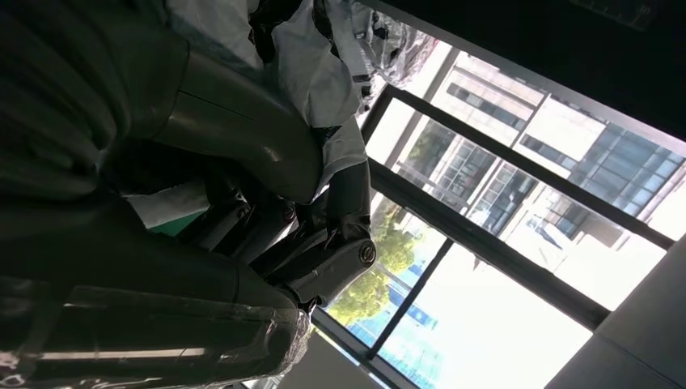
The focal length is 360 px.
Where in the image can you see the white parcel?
(299, 65)

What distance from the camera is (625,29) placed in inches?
10.30
